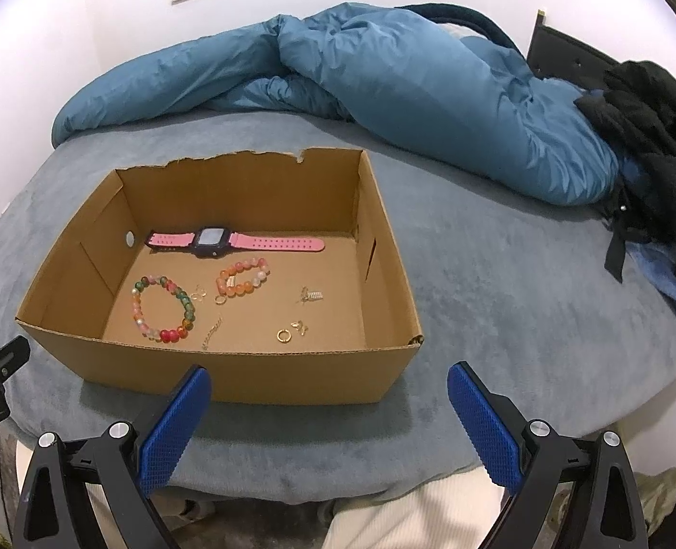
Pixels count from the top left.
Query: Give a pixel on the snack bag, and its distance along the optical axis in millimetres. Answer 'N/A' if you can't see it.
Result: N/A
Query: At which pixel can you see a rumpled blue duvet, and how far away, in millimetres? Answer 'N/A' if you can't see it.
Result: (371, 68), 349 mm
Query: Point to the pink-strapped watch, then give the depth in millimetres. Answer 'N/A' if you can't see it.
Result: (213, 241), 313 mm
